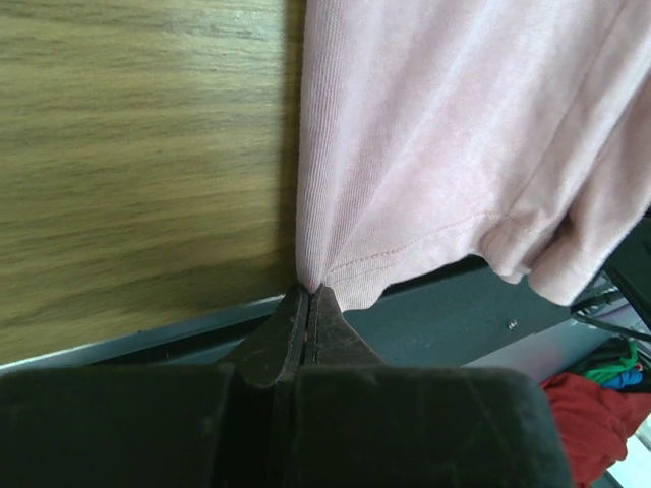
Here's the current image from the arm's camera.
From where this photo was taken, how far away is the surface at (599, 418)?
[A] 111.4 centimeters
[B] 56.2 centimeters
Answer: [B] 56.2 centimeters
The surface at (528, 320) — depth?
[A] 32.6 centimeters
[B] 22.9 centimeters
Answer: [A] 32.6 centimeters
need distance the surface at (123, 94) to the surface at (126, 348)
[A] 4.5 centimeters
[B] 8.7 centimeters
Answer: [B] 8.7 centimeters
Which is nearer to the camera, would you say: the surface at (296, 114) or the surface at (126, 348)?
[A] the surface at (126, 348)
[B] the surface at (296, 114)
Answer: [B] the surface at (296, 114)
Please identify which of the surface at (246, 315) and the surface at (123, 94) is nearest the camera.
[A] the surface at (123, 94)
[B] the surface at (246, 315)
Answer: [A] the surface at (123, 94)
